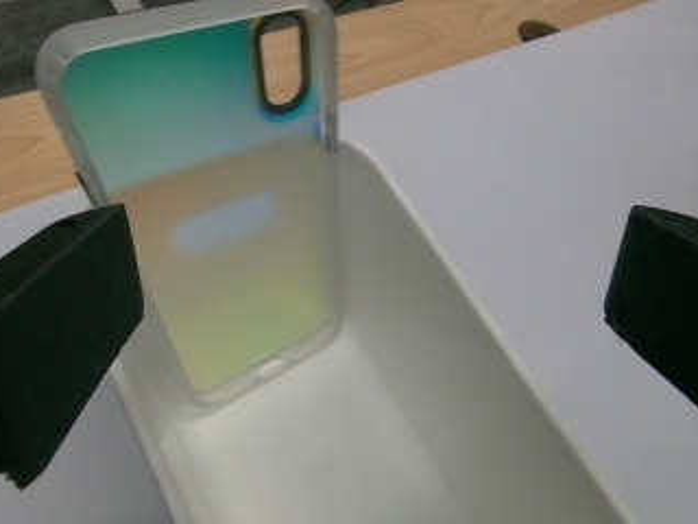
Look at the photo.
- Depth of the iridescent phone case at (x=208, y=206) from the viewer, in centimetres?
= 15.1
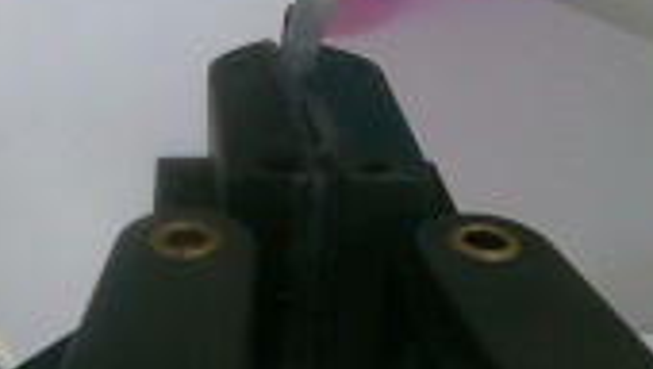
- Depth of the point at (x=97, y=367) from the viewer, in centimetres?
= 6.3
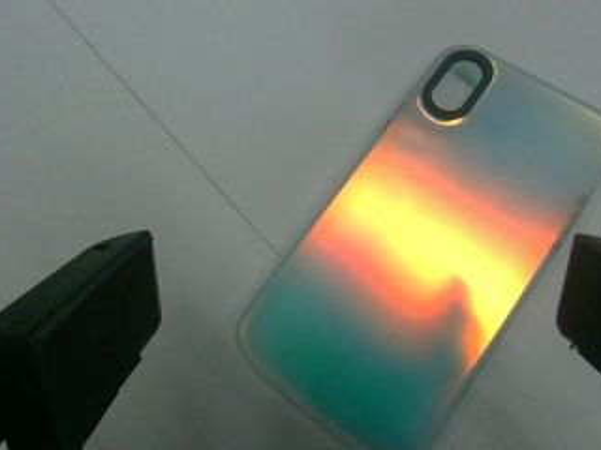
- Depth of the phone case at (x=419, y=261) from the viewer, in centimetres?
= 14.9
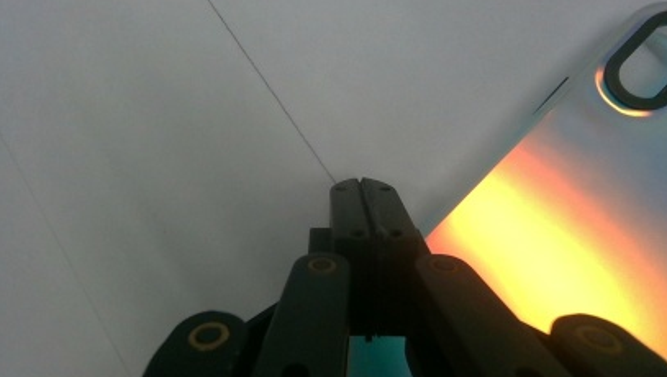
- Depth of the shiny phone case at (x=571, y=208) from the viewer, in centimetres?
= 10.9
